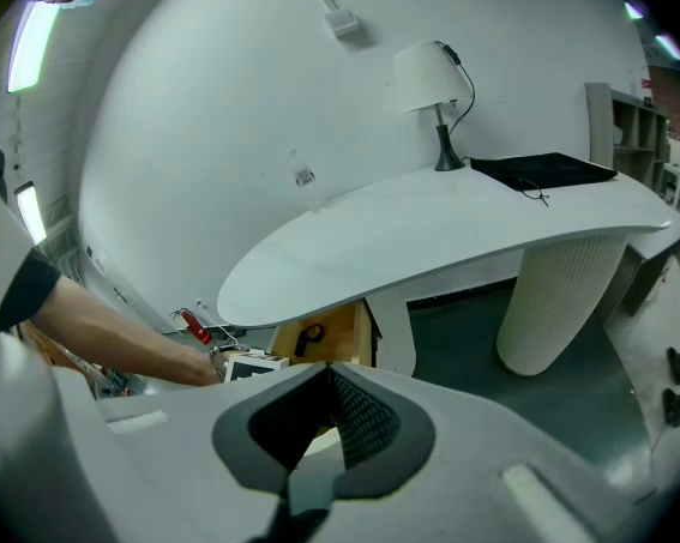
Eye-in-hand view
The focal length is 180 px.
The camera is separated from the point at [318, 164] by 0.63 m.
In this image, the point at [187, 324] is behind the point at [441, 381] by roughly 0.73 m.
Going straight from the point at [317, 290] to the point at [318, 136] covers 0.60 m.
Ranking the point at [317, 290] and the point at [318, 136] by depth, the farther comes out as the point at [318, 136].
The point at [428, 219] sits 0.30 m from the camera.
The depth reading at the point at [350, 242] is 0.35 m.
